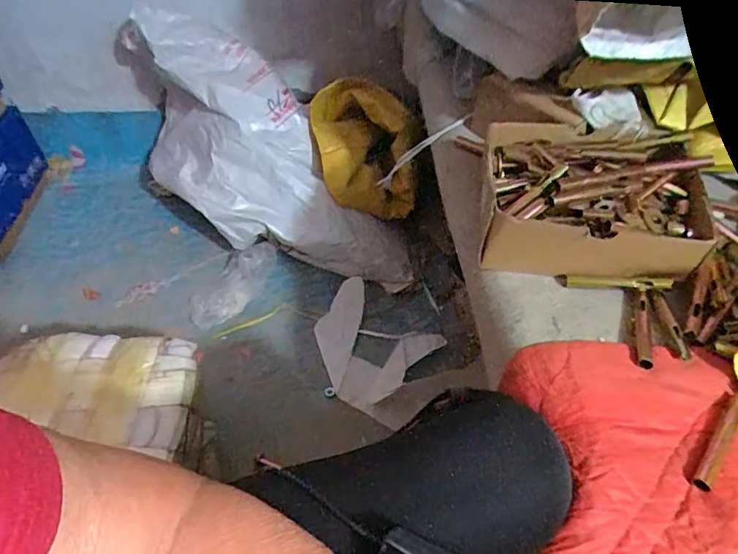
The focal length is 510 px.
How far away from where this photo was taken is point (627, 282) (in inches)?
18.17

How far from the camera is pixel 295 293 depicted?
1034 mm

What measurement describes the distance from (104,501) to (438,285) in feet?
2.78

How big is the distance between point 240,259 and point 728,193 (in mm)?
802

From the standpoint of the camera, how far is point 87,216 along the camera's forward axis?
1.18m

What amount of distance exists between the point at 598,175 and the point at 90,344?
26.03 inches

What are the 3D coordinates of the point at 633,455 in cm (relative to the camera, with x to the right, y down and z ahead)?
(18.0, 12.2, 34.9)

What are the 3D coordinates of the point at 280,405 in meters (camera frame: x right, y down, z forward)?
(-0.151, 0.221, 0.875)

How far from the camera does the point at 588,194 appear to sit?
453 millimetres

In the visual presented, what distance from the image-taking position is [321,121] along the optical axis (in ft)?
3.73

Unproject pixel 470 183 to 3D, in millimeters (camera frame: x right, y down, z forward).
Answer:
(139, -127, 695)

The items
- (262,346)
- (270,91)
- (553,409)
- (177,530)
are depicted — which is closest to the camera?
(177,530)

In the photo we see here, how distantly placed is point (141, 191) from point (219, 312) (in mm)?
389

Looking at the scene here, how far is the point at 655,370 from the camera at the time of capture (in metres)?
0.40

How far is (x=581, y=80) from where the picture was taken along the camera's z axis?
0.56 m

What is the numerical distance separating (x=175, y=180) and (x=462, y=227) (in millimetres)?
611

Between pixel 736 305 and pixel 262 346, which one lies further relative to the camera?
pixel 262 346

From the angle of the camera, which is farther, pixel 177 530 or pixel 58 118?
pixel 58 118

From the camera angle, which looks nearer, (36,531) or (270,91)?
(36,531)

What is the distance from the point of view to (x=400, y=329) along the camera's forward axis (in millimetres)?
987

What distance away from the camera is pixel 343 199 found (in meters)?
1.04

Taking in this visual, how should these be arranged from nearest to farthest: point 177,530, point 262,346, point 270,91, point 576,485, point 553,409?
1. point 177,530
2. point 576,485
3. point 553,409
4. point 262,346
5. point 270,91

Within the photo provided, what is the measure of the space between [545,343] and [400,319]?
586mm
